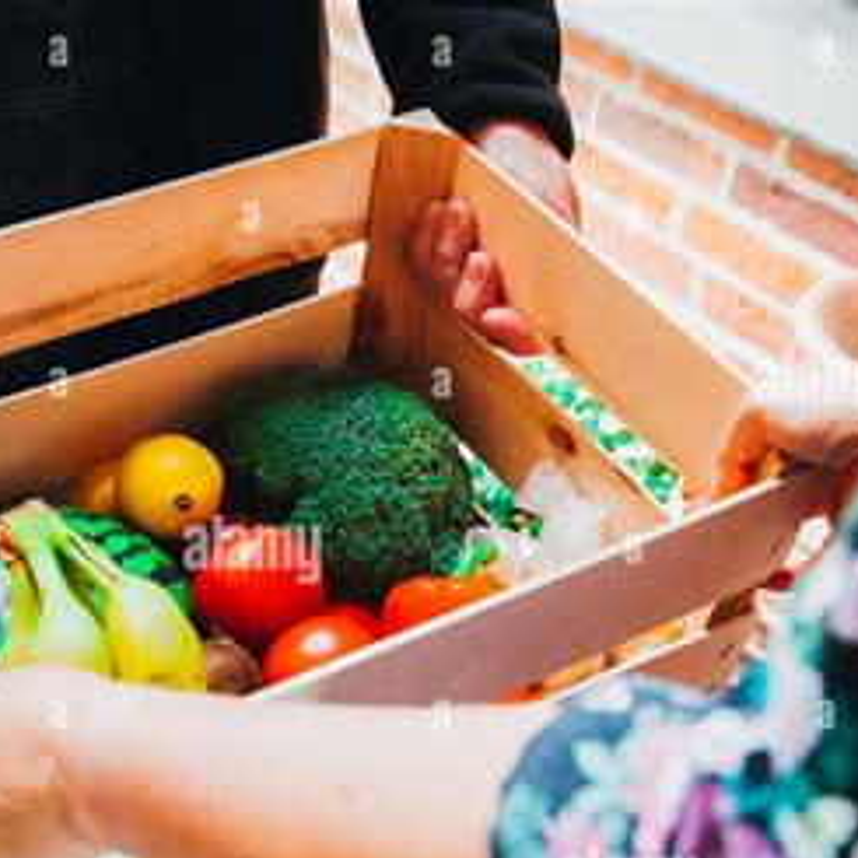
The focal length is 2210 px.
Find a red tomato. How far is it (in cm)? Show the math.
Position in the image: (257, 583)
Edges: (197, 597), (320, 569)
Size in the image = sqrt((320 - 197)^2 + (597 - 569)^2) = 126 px
True size ≈ 7.4 cm
Distance = focal length * true size / size in the image = 2210 * 7.4 / 126 = 129.8 cm
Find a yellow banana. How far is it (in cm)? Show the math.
Position in the image: (54, 597)
Edges: (15, 509), (75, 667)
Size in the image = sqrt((75 - 15)^2 + (667 - 509)^2) = 169 px
True size ≈ 9.4 cm
Distance = focal length * true size / size in the image = 2210 * 9.4 / 169 = 122.9 cm
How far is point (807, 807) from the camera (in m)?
0.85
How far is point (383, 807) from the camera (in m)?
0.92
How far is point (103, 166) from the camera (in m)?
1.39
